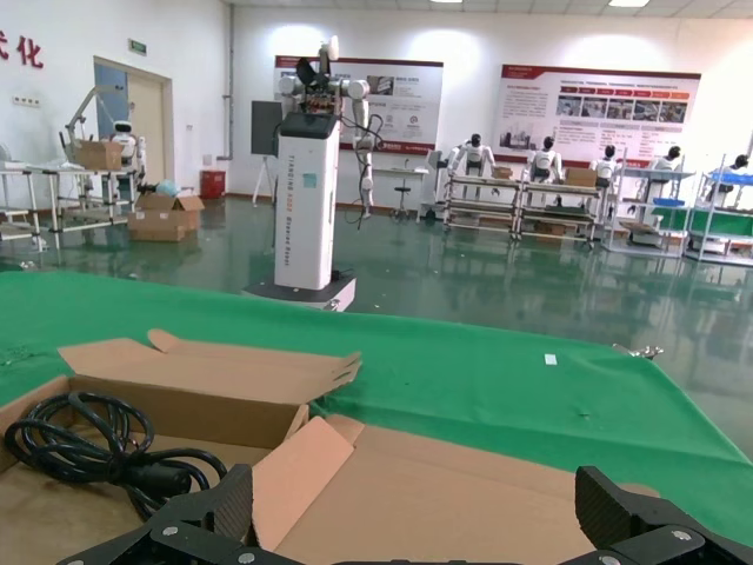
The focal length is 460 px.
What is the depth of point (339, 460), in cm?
41.5
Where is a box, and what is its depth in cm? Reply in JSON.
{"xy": [162, 218], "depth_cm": 475.7}
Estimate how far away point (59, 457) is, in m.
0.383
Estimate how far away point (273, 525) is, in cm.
30.8
